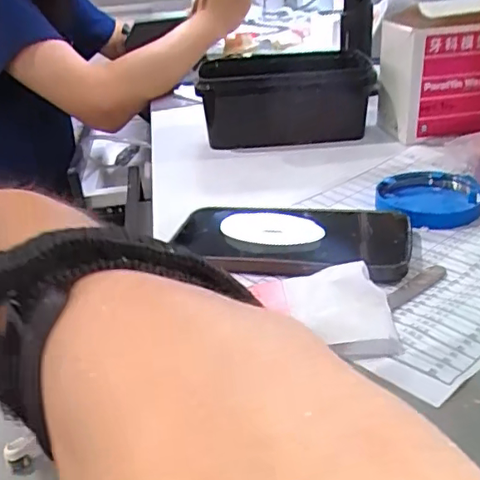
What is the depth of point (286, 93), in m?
0.579
